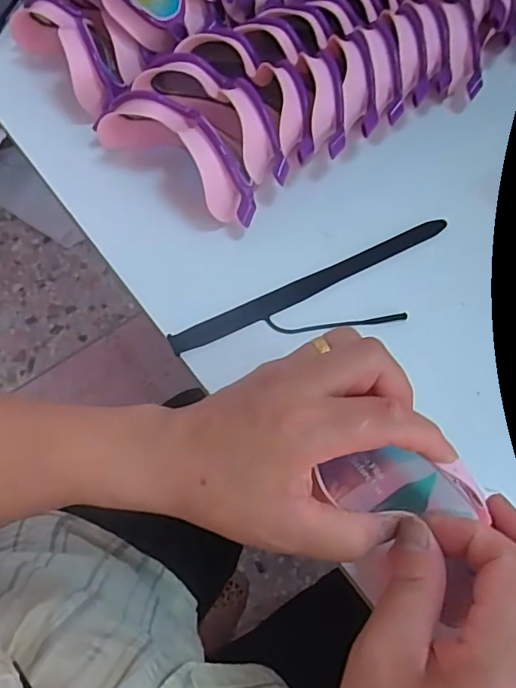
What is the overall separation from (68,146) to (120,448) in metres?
0.294

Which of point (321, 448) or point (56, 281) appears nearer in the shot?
point (321, 448)

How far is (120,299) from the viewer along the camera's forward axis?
1.210 meters

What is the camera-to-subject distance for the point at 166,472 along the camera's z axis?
0.839 feet

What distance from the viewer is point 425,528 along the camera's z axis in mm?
240

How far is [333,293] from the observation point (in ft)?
1.204

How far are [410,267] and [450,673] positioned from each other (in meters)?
0.250

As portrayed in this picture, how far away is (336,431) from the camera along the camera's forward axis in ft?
0.774

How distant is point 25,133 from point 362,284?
0.319 m

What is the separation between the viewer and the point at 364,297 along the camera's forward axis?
0.364 m

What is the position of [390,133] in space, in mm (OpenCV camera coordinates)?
(105, -166, 425)

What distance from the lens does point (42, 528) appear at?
0.447 meters

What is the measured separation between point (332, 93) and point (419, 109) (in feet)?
0.310

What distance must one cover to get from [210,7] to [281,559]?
844mm

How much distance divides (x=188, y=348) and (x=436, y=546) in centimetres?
19.1

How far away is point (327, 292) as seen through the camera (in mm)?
367

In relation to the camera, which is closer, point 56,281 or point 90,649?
point 90,649

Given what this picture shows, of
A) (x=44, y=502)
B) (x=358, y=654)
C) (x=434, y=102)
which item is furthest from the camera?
(x=434, y=102)

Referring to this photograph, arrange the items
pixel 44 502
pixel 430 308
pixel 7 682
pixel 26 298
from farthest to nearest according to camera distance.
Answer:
pixel 26 298 → pixel 430 308 → pixel 44 502 → pixel 7 682

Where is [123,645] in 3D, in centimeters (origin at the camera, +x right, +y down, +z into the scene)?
(-7.8, 17.4, 31.1)

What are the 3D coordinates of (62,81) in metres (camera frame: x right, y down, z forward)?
(-0.170, -0.228, 0.467)

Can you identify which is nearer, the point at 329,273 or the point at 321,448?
the point at 321,448

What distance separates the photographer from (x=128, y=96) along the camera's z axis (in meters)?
0.383
